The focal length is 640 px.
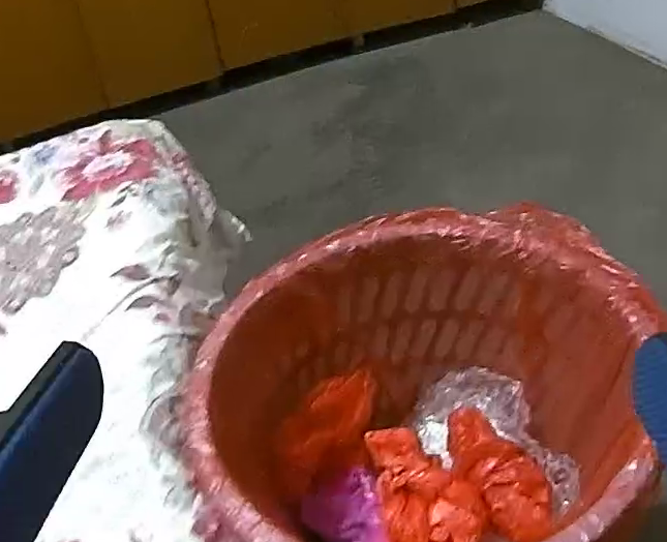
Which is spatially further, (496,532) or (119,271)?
(119,271)

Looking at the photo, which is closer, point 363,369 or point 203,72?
point 363,369

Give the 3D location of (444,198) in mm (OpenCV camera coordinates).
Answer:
(233, -152, 1327)

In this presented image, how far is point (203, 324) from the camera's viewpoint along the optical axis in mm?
466

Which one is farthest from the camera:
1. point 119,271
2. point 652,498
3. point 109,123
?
point 109,123

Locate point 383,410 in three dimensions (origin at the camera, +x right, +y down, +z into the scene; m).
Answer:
(0.038, 0.112, 0.503)

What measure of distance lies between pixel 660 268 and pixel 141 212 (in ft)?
2.979

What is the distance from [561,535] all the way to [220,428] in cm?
19.5

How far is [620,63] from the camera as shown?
1.662m

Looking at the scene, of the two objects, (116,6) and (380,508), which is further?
(116,6)

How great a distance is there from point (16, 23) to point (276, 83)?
0.829 m

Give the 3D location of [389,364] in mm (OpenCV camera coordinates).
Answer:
(44, 75, 506)

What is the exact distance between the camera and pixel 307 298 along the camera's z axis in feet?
1.480

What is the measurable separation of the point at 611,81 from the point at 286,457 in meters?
1.546

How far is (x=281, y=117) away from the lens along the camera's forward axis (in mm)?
1733

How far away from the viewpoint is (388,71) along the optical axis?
184.9 centimetres

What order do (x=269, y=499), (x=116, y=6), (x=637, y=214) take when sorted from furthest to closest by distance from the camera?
(x=116, y=6) > (x=637, y=214) > (x=269, y=499)

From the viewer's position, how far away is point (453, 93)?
5.509 feet

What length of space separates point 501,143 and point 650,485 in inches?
49.61

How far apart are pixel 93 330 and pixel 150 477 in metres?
0.138

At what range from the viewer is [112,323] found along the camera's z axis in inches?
16.81

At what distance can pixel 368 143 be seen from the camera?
5.076 ft

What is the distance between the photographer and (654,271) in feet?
3.417
